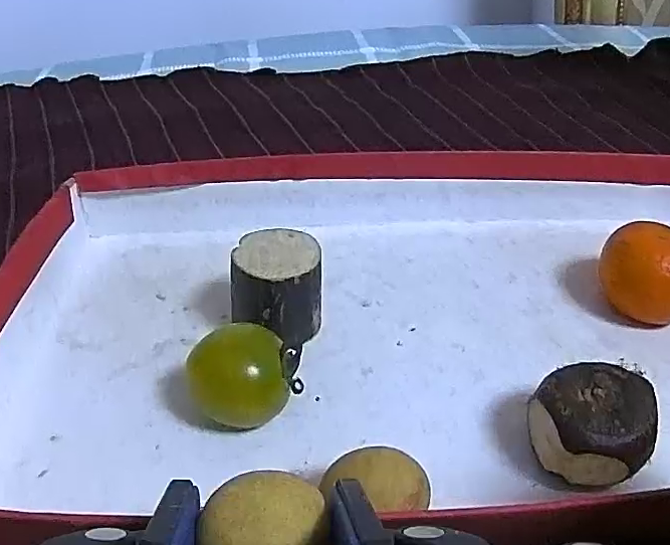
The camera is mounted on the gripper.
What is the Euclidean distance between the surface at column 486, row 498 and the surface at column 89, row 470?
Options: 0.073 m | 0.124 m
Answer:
0.124 m
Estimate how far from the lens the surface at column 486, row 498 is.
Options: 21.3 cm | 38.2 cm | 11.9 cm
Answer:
21.3 cm
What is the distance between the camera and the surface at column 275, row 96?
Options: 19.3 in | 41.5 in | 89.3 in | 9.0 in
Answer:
19.3 in
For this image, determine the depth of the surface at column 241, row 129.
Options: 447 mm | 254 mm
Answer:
447 mm
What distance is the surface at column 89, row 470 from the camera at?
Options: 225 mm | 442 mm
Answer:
225 mm
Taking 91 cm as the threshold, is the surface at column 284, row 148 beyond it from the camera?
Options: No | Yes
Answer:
No
